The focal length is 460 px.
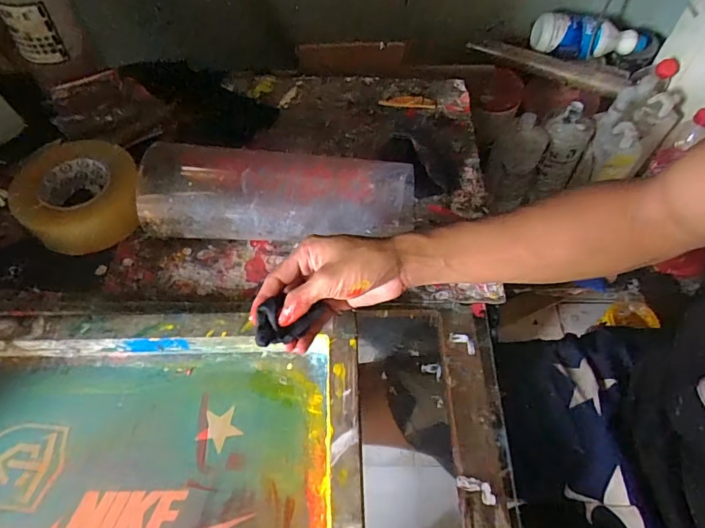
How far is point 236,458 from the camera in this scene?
16.62 inches

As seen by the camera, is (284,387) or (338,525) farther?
(284,387)

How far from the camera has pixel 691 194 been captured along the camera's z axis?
320 millimetres

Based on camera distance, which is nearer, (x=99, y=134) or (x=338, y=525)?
(x=338, y=525)

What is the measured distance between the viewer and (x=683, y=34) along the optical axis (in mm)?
771

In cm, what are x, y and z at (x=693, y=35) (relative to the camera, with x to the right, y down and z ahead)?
(55.6, -37.3, 74.2)

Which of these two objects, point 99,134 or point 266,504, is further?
point 99,134

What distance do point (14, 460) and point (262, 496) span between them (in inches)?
9.23

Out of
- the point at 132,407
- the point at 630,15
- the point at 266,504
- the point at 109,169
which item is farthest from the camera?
the point at 630,15

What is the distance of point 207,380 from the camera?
1.505ft

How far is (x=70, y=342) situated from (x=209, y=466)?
18.5 centimetres

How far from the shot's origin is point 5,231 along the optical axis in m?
0.530

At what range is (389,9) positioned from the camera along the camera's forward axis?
3.233ft

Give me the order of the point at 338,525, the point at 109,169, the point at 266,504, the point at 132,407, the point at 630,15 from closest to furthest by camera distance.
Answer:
the point at 338,525
the point at 266,504
the point at 132,407
the point at 109,169
the point at 630,15

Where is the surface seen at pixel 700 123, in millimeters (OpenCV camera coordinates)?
(543, -220, 711)

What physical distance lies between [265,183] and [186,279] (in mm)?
148

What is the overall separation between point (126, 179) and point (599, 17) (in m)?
0.890

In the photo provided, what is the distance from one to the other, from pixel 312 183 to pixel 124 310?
255mm

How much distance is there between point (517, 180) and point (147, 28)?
34.70 inches

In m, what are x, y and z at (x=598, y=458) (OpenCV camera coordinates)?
(0.241, 0.191, 0.450)

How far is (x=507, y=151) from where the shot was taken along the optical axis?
73.3 centimetres

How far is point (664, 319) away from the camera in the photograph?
1.039 meters

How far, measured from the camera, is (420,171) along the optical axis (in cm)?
57.5
